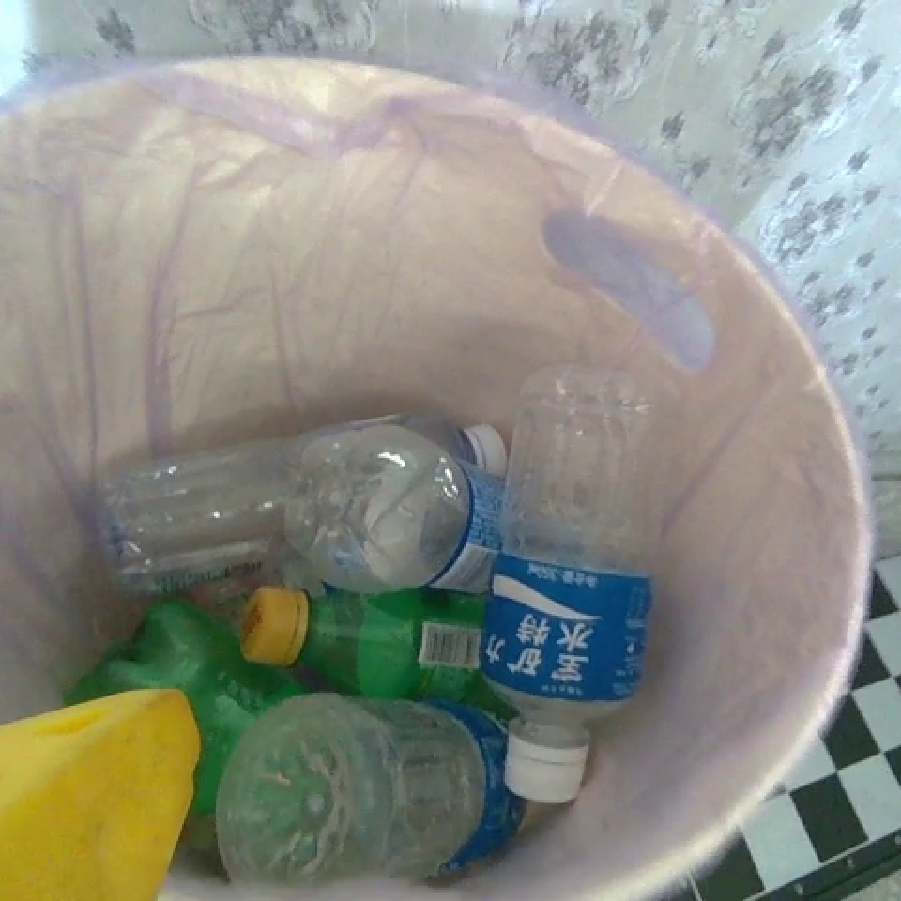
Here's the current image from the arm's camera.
(1) To blur out the green plastic bottle at pixel (179,648) for privacy, which half of the image should I blur, right or left?
Solution: left
(2) To tow the tall cream-white round bin at pixel (199,254) toward the nearer side edge of the picture, do you pull it right?
Solution: no
